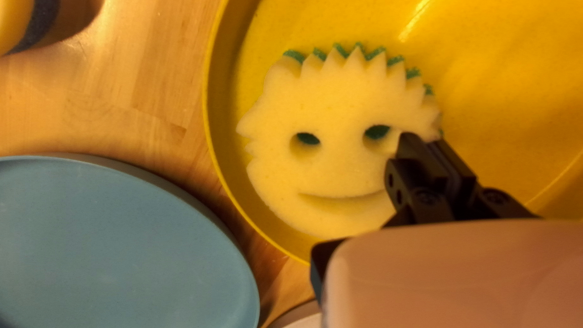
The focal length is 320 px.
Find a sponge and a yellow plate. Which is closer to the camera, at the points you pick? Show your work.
Sponge: at (328, 166), depth ~ 16.1 cm
Yellow plate: at (509, 73), depth ~ 18.1 cm
Depths: 16.1 < 18.1
Answer: sponge
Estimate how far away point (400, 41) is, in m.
0.173
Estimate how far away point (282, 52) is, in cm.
17.5
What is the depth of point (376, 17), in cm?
16.7
